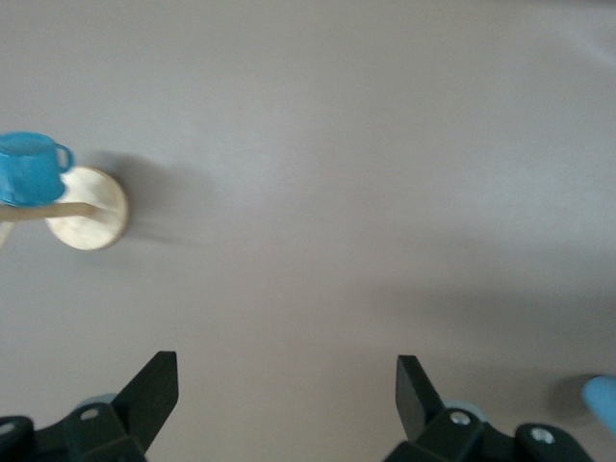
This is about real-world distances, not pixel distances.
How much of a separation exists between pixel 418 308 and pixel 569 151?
31.2 cm

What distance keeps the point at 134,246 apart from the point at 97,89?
248 mm

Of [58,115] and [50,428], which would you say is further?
[58,115]

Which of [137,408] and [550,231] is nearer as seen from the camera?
[137,408]

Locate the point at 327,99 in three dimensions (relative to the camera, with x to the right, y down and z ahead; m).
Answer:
(0.024, -0.198, 0.545)

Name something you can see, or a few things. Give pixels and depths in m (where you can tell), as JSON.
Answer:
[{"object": "cup", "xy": [603, 403]}, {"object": "teal mug", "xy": [29, 165], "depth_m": 0.427}, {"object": "wooden rack", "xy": [89, 208], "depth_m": 0.572}]

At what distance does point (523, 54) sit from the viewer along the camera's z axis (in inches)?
20.38

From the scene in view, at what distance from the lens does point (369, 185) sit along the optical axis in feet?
1.820

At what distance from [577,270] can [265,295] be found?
468 mm

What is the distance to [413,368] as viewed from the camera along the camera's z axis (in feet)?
0.443

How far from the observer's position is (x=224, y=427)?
2.019 feet

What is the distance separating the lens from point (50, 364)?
62.7 cm

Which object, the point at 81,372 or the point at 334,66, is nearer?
the point at 334,66

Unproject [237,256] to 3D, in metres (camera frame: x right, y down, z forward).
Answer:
(-0.115, 0.033, 0.582)

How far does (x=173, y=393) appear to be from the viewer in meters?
0.150

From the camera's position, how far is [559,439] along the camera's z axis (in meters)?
0.093

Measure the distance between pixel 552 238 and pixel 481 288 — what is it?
0.409ft

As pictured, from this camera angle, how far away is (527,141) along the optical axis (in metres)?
0.530
